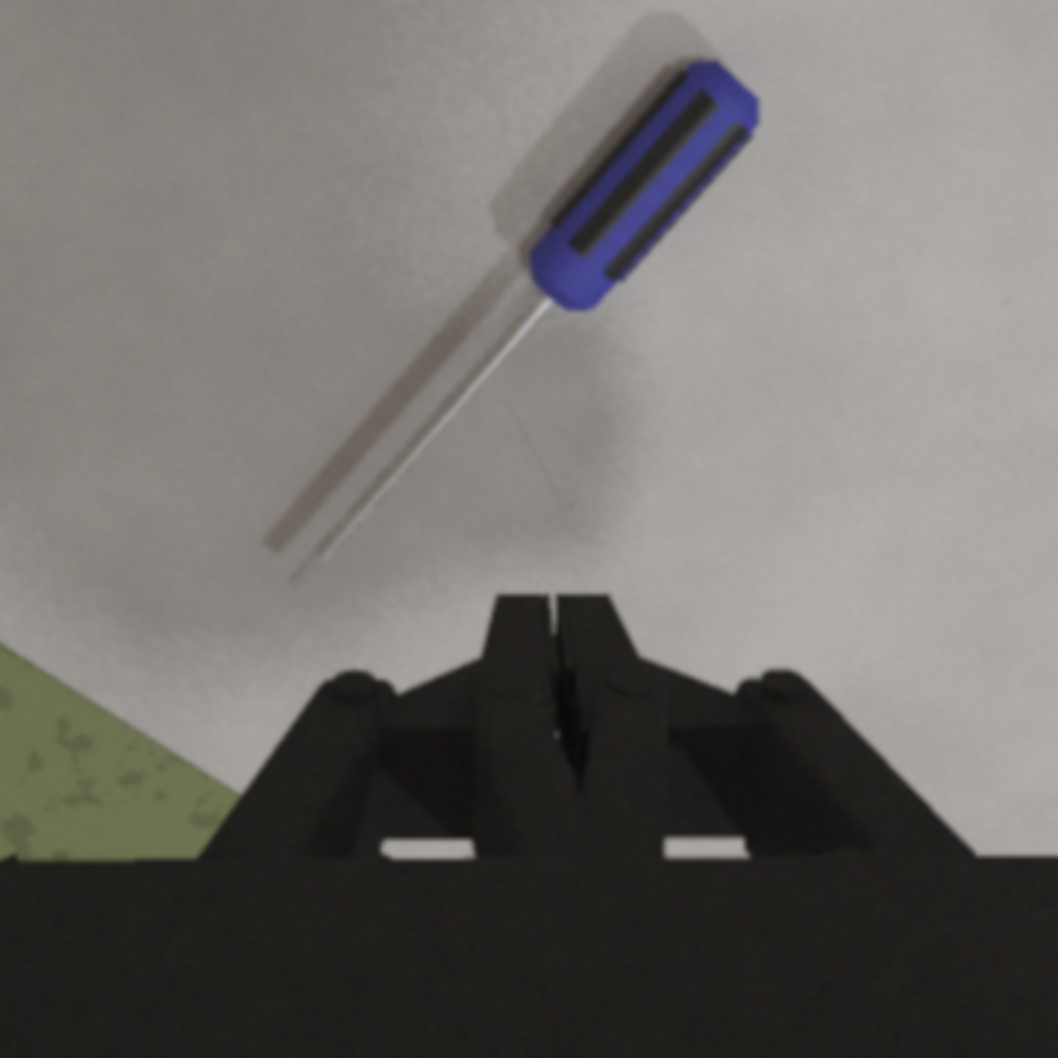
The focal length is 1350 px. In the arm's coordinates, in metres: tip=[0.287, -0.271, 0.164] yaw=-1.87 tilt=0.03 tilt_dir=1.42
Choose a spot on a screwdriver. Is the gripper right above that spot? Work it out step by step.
Screwdriver: at (595, 242)
Where the gripper would land: (534, 348)
Offset right in the picture ≈ 0.010 m
Offset up in the picture ≈ 0.025 m
Picture right, in the arm's axes = (cos(yaw), sin(yaw)) = (cos(-1.87), sin(-1.87)) = (-0.295, -0.956)
Picture up, in the arm's axes = (-sin(yaw), cos(yaw)) = (0.956, -0.295)
Move = offset right · picture right + offset up · picture up = 0.010 · (-0.295, -0.956) + 0.025 · (0.956, -0.295) = (0.021, -0.017) m
New position = tip + move = (0.287, -0.271) + (0.021, -0.017) = (0.308, -0.288) m
Length of the move = √(0.021² + (-0.017)²) = 0.027 m
Lined up (within 0.02 m)? 0.027 ≥ 0.02, so no
